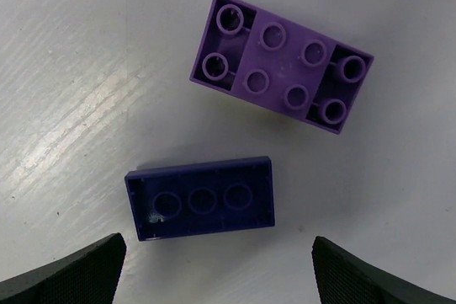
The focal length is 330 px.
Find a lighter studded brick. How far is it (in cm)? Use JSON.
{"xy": [282, 64], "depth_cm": 12.0}
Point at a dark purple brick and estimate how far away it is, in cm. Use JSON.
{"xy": [199, 200], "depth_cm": 14.8}
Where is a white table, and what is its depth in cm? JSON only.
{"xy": [64, 98], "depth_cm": 13.9}
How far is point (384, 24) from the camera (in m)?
0.13
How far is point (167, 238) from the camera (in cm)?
15.1
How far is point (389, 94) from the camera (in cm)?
14.3
